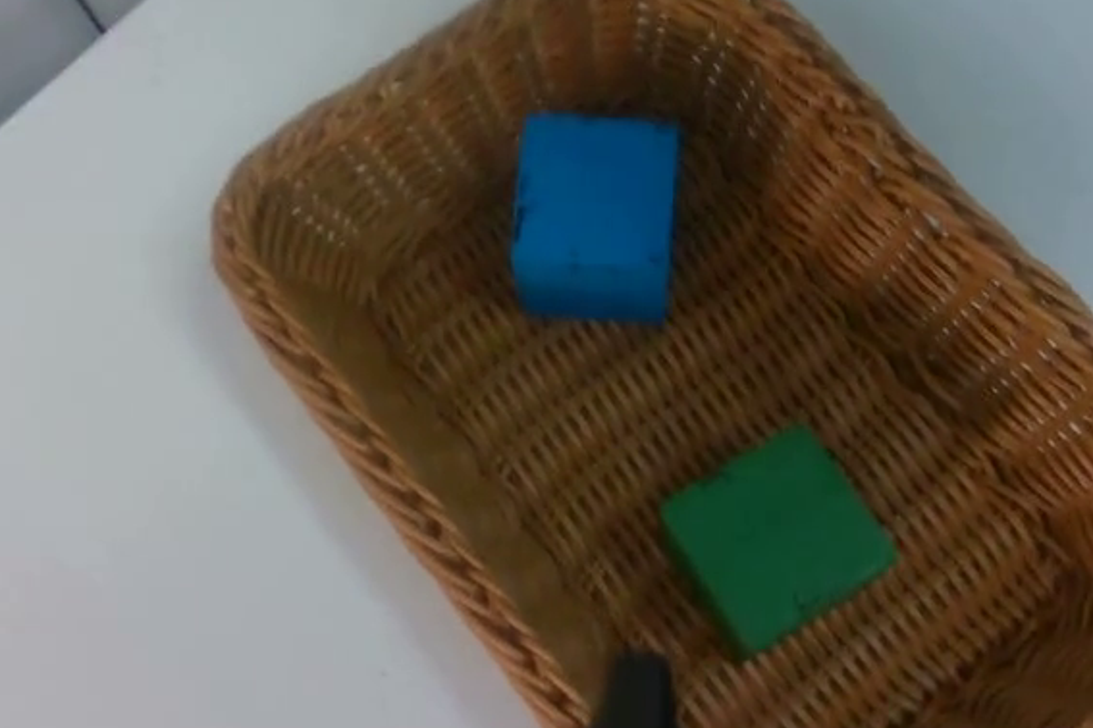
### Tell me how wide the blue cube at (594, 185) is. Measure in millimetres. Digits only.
48

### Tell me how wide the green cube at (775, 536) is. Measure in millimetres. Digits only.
52

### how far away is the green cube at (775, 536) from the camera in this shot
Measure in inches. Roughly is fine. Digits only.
13

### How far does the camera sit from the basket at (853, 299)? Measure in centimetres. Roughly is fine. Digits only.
40

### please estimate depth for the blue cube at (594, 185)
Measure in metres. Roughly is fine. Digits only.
0.37

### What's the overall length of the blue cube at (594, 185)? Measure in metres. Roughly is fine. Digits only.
0.07

